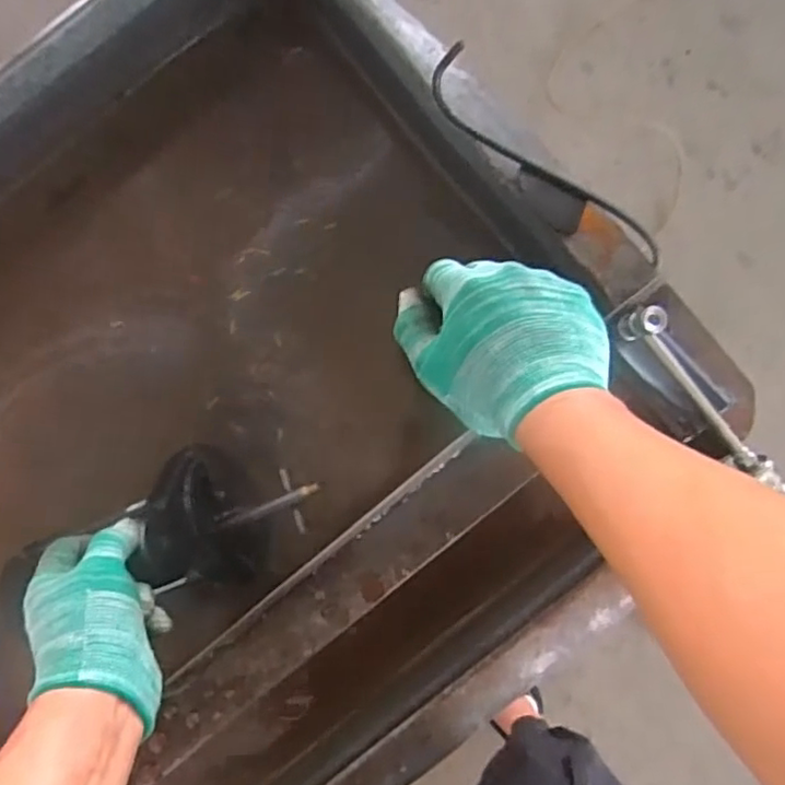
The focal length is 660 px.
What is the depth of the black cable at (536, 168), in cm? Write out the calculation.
Opposite edges: (446, 51), (657, 267)
Actual size ≈ 20.8 cm
Size in pixels = √((657 − 446)² + (267 − 51)²) = 302 px
Distance = focal length × actual size / size in pixels = 660 × 20.8 / 302 = 45.5 cm
